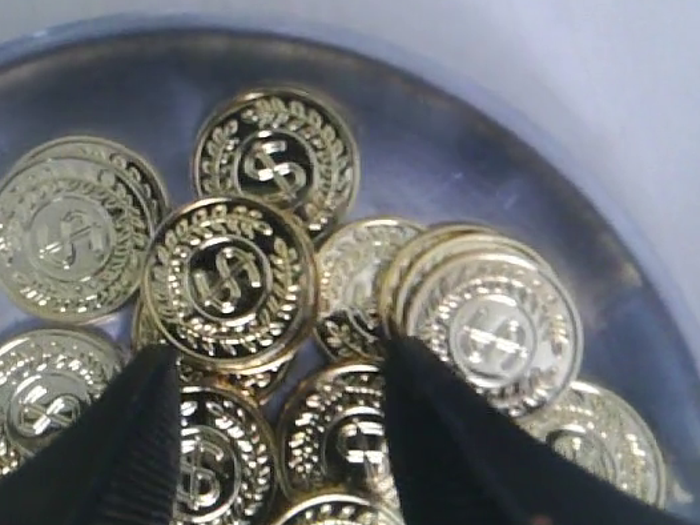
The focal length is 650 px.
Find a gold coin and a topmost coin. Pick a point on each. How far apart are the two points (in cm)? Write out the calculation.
Gold coin: pixel (228, 289), depth ≈ 12.8 cm
Topmost coin: pixel (276, 147), depth ≈ 13.1 cm
Offset across the image ≈ 3.0 cm
Depth offset = 13.1 - 12.8 = 0.3 cm
Straight-line distance = √(offset across the image² + depth offset²) = √(3.0² + 0.3²) = 3.0 cm
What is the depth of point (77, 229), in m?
0.131
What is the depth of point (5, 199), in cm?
13.2
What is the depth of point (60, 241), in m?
0.131
